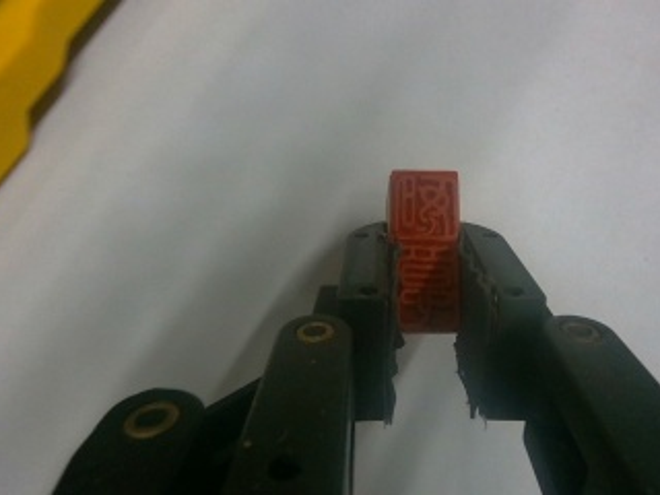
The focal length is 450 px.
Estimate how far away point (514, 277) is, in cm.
8.2
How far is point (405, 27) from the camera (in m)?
0.150
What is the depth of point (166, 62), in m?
0.146
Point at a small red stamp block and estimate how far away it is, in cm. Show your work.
Pixel: (423, 190)
Edges: (423, 172), (423, 331)
Size in the image = 331 - 172 = 159 px
True size ~ 3.6 cm
Distance from the camera = focal length * true size / size in the image = 450 * 3.6 / 159 = 10.2 cm
